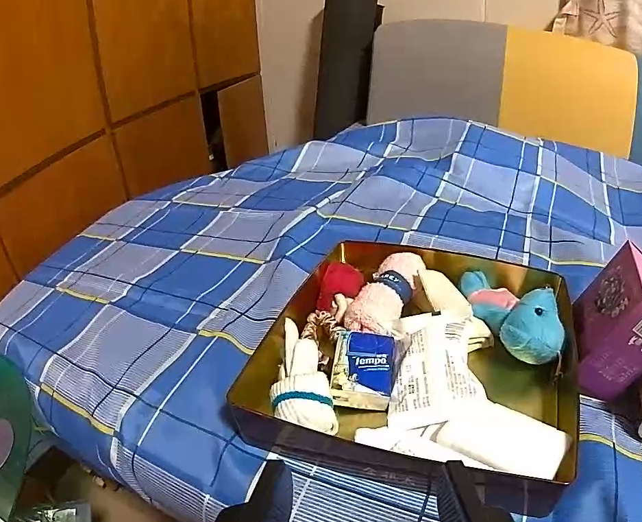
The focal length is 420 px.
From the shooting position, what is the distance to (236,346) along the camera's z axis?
0.445m

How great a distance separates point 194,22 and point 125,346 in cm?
108.9

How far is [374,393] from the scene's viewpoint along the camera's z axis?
1.109ft

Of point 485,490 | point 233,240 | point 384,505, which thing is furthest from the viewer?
point 233,240

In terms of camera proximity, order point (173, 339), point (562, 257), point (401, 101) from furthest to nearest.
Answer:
point (401, 101), point (562, 257), point (173, 339)

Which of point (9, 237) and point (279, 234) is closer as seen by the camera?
point (279, 234)

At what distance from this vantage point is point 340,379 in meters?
0.348

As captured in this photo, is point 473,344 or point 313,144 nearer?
point 473,344

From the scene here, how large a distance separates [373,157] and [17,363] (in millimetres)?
786

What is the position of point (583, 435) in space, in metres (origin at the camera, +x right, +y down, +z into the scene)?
(0.227, 0.141, 0.290)

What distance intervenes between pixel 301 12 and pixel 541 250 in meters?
1.278

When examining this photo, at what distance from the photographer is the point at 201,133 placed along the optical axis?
4.238 feet

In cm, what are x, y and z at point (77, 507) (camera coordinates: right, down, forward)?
(-45.7, 40.3, 57.0)

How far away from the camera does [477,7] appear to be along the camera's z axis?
1136 millimetres

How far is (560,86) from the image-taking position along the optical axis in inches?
37.13

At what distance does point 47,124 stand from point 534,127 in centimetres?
118.1

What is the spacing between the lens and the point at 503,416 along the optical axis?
0.292m

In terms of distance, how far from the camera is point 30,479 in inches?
27.82

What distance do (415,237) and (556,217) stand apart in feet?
1.019

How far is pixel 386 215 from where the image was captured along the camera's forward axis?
0.682 metres

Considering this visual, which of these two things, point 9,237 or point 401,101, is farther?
point 401,101

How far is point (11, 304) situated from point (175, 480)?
1.707ft

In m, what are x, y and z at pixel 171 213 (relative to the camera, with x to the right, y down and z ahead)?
(-0.291, -0.102, 0.792)
